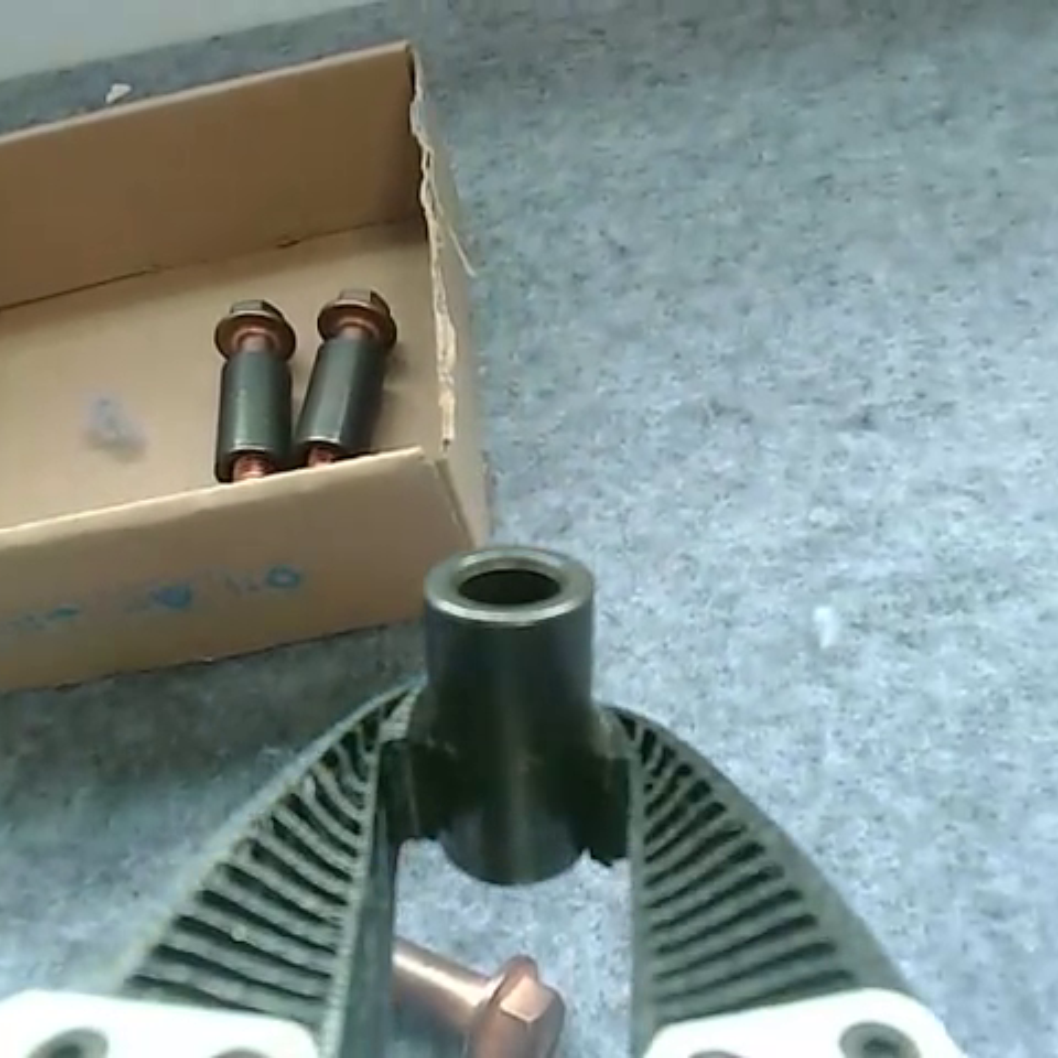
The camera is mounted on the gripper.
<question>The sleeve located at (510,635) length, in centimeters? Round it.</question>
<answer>4 cm or so.</answer>
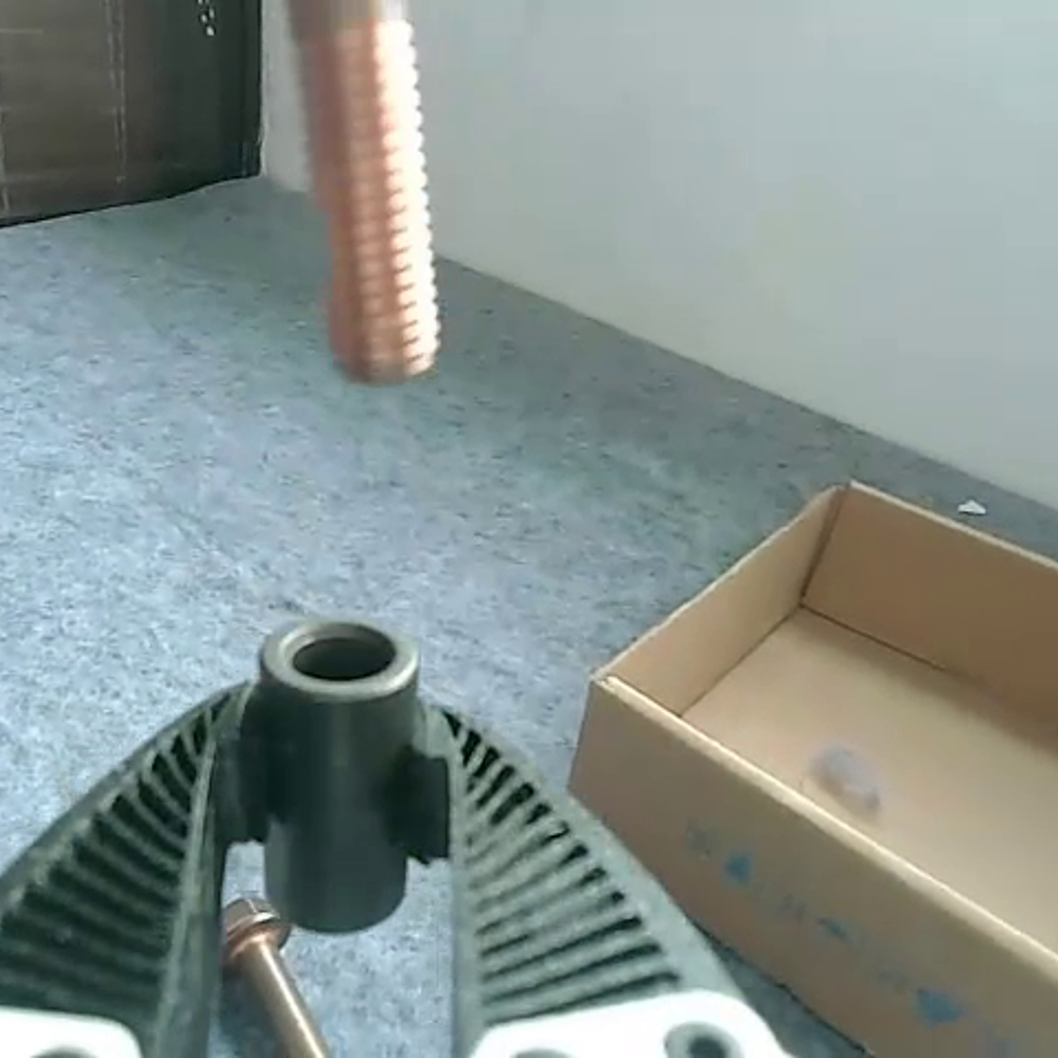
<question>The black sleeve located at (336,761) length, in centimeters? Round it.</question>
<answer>4 cm or so.</answer>
